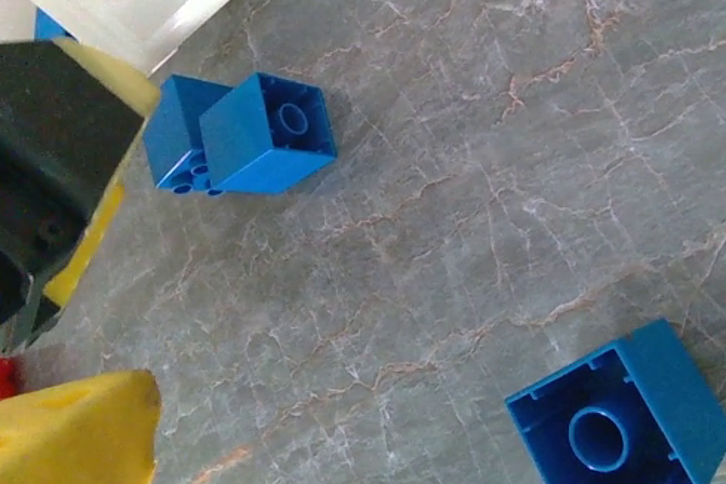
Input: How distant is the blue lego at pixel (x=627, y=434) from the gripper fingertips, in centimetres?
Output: 4.6cm
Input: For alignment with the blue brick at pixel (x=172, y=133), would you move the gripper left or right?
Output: Left
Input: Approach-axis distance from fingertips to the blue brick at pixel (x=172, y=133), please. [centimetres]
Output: 15.5cm
